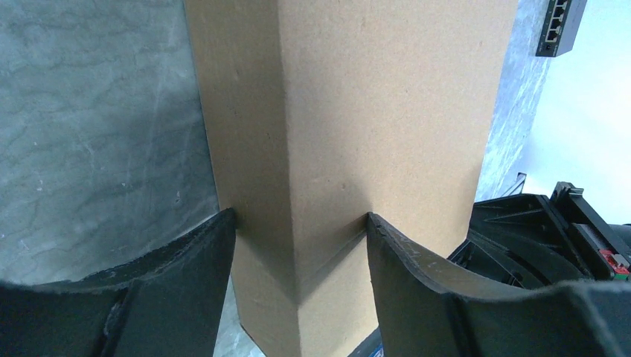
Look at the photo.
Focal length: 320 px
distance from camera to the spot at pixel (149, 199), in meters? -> 0.135 m
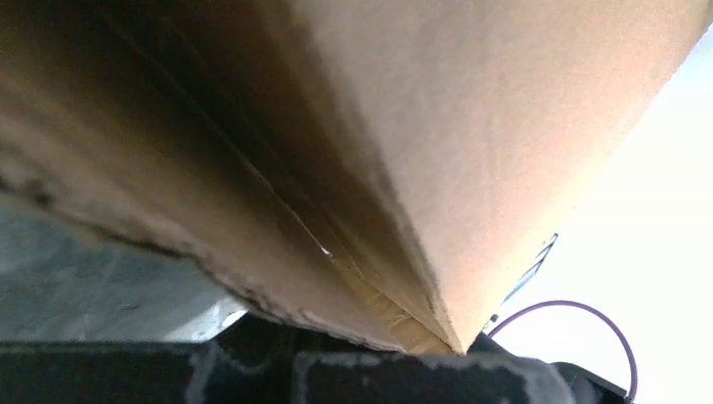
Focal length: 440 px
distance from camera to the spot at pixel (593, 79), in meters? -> 0.090 m
